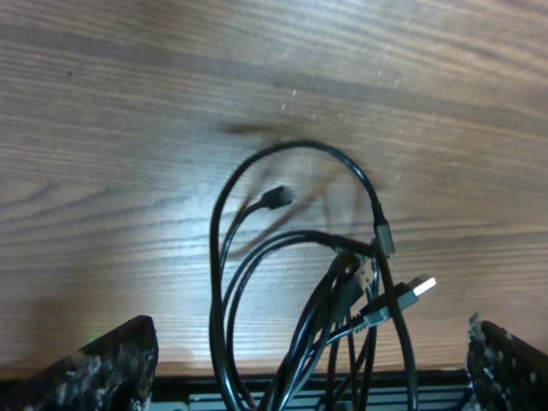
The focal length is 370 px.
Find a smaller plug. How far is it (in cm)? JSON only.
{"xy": [277, 198], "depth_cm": 26.3}
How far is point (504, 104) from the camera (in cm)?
25.2
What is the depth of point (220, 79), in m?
0.21
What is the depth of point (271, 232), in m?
0.28
